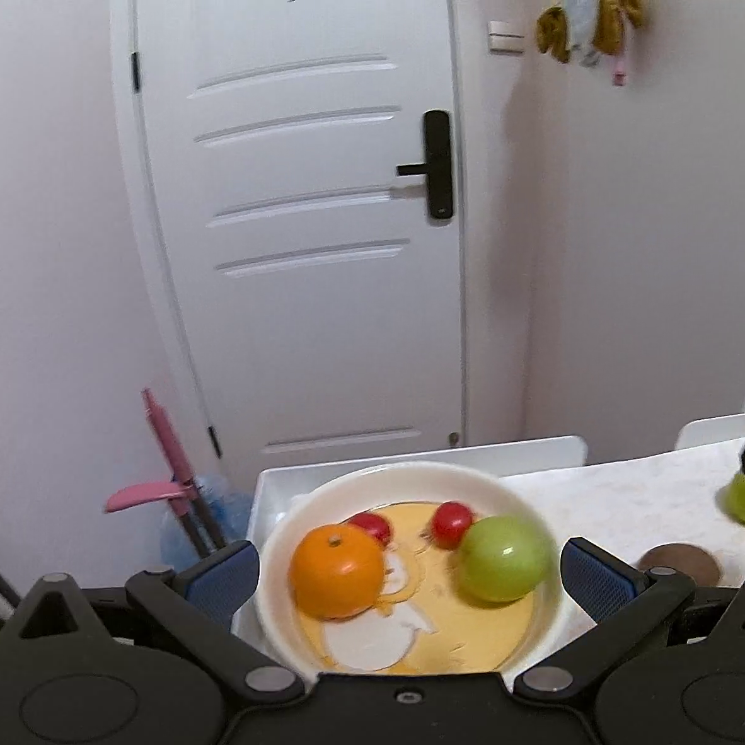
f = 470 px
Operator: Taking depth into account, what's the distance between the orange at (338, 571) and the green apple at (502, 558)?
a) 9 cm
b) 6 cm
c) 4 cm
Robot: a) 9 cm
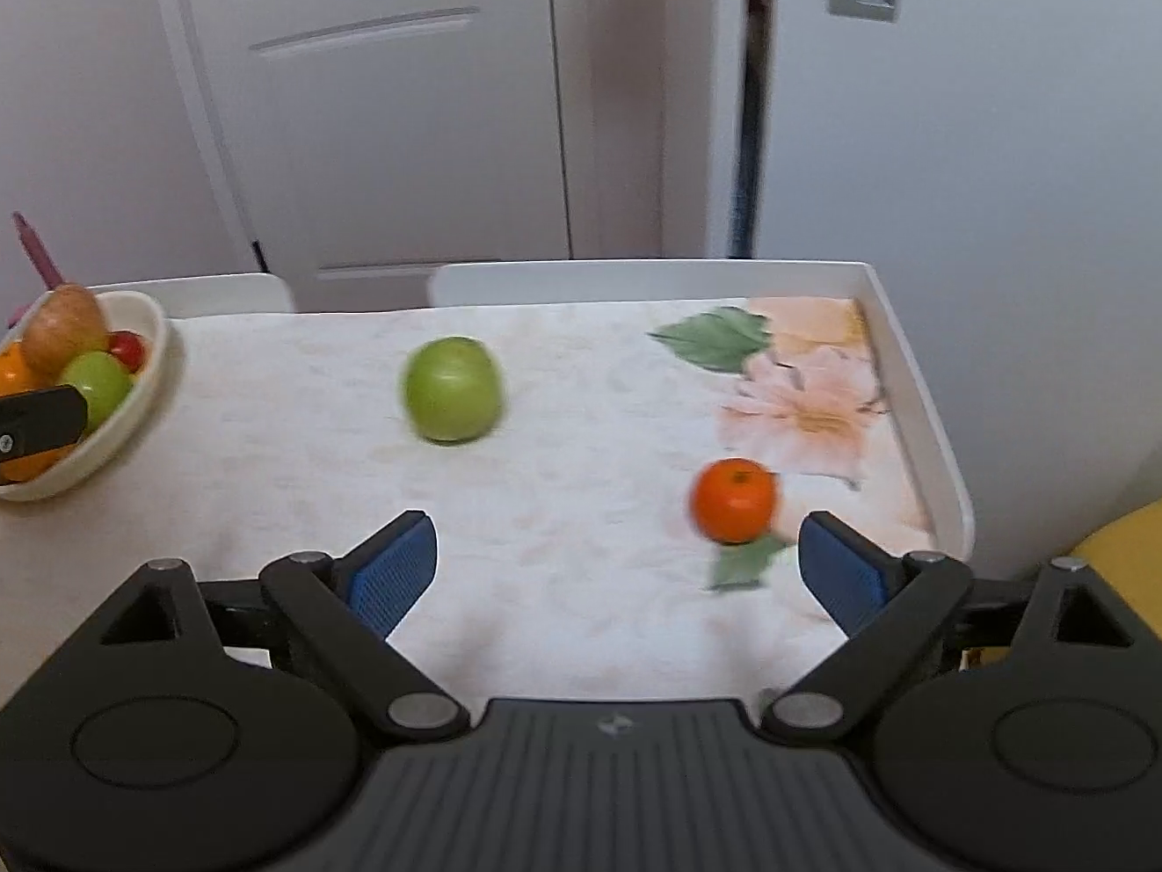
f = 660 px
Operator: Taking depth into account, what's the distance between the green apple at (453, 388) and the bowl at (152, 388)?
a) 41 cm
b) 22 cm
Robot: b) 22 cm
